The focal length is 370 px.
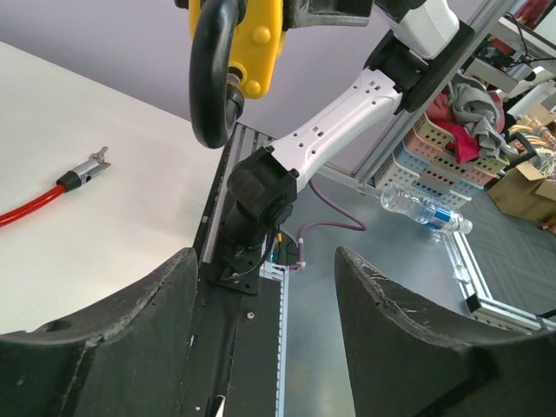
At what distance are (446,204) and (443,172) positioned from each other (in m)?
0.084

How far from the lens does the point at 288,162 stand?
46.7cm

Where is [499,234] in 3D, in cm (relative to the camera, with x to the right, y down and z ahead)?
(171.1, 19.9, 290.4)

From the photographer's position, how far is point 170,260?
0.126 metres

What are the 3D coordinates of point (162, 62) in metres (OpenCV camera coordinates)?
(-0.222, -0.281, 0.712)

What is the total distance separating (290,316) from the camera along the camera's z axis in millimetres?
508

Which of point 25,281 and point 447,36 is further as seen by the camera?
point 447,36

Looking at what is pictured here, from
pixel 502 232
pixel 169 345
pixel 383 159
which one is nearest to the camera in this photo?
pixel 169 345

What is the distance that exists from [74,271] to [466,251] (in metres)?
0.772

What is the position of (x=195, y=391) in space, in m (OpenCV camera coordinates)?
(-0.087, 0.193, 0.390)

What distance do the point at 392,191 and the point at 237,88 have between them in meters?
0.729

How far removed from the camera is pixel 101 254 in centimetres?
45.1

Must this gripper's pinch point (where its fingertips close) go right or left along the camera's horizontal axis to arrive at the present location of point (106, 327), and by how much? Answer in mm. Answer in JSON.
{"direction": "left", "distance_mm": 28}

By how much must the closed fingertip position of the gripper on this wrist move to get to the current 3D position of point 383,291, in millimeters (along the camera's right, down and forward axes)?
(32, 3, -53)

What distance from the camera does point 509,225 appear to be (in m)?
3.102

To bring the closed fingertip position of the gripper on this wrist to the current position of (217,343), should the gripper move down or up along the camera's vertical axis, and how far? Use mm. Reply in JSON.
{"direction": "down", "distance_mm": 141}

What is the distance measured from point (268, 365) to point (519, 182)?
11.110 ft

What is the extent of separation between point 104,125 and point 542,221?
3.908 meters

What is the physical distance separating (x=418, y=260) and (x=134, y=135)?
0.576 meters

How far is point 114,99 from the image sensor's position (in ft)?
2.192

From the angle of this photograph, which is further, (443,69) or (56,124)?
(56,124)

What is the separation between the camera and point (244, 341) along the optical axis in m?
0.451

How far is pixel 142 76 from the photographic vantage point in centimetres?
73.0

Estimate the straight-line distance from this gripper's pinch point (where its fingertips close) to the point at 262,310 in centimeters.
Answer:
36.5

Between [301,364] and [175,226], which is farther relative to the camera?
[175,226]

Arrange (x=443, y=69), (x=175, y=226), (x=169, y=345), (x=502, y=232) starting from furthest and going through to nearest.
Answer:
(x=502, y=232), (x=175, y=226), (x=443, y=69), (x=169, y=345)

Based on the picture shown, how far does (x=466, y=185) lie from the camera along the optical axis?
0.805 meters
